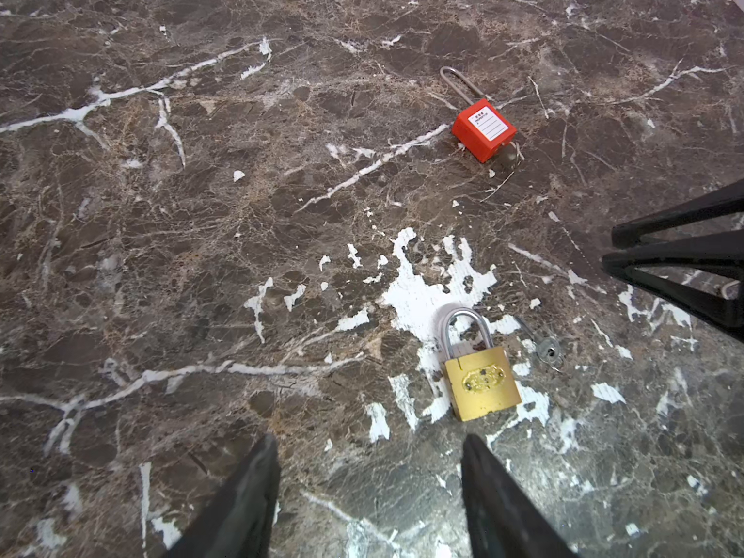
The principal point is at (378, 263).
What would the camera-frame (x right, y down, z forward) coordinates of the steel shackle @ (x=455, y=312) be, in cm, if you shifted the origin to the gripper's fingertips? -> (6.9, -1.8, 15.5)
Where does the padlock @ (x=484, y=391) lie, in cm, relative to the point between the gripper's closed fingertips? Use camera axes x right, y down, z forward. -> (8.3, 3.0, 13.3)
